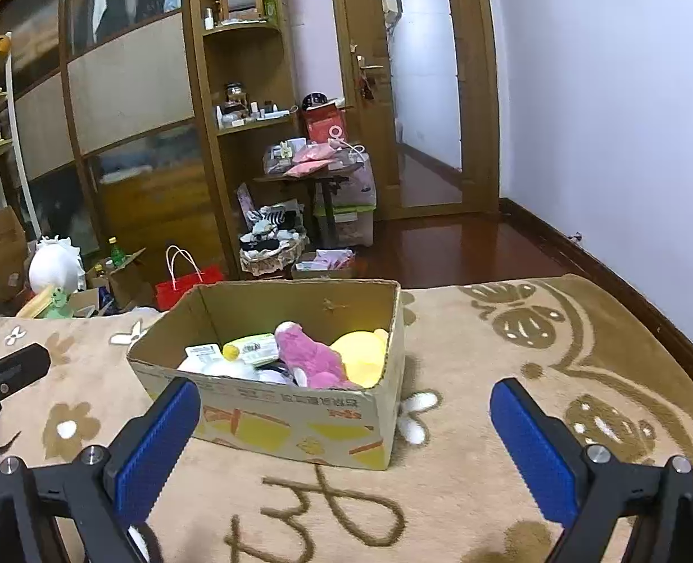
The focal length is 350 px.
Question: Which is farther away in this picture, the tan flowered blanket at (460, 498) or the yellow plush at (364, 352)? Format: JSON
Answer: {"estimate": "yellow plush"}

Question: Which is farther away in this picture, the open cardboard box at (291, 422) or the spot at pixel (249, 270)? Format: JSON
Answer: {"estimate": "spot at pixel (249, 270)"}

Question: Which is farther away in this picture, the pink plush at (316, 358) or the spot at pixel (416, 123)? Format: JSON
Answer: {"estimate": "spot at pixel (416, 123)"}

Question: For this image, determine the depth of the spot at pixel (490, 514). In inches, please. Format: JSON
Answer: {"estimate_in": 8.3}

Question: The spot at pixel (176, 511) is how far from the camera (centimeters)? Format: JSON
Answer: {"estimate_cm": 23.8}

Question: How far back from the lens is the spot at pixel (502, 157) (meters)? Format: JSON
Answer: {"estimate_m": 1.901}

